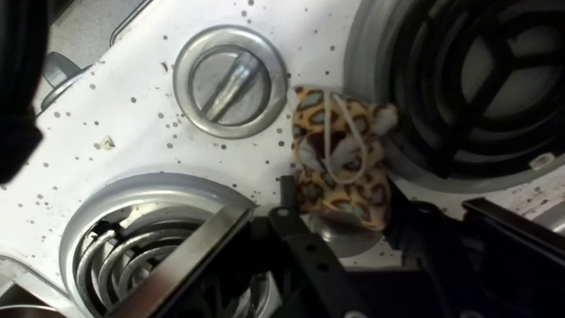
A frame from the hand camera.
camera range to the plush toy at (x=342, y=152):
14.1 centimeters
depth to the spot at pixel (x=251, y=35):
14.7 centimeters
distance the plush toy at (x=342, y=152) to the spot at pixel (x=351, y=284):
6.8 centimeters
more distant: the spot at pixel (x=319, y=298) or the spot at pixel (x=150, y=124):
the spot at pixel (x=150, y=124)
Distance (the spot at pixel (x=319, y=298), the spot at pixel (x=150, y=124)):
12.7 centimeters
